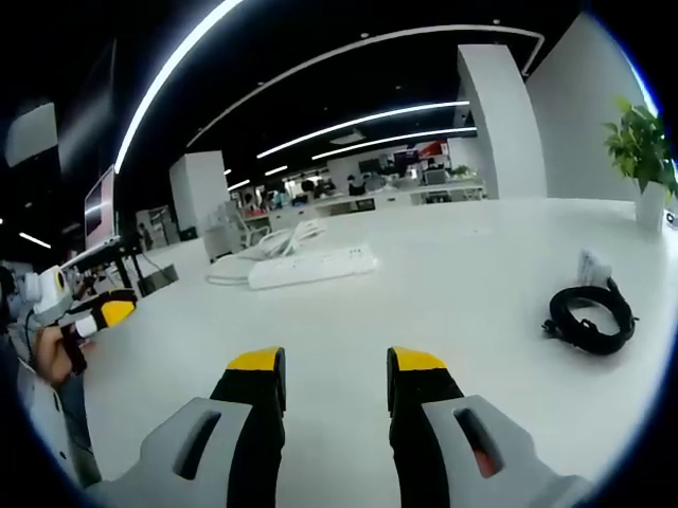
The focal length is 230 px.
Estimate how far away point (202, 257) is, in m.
1.886
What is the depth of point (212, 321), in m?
0.265
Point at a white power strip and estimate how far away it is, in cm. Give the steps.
Location: (311, 267)
Edge pixels: (248, 277), (373, 257)
Size in the image = √((373 − 248)² + (277 − 257)²) = 127 px
Actual size ≈ 20.2 cm
Depth = focal length × actual size / size in the image = 230 × 20.2 / 127 = 36.6 cm
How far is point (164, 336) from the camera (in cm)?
23.2
